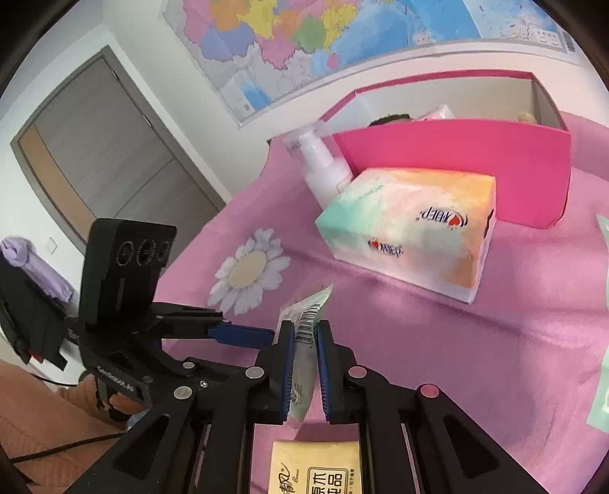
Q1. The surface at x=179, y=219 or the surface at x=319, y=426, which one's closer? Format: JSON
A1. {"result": "surface at x=319, y=426"}

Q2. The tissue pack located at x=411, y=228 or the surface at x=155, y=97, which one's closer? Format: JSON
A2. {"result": "tissue pack located at x=411, y=228"}

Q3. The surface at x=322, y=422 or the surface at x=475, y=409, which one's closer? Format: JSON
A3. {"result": "surface at x=475, y=409"}

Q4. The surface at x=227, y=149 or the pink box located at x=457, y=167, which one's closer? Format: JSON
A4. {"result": "pink box located at x=457, y=167"}

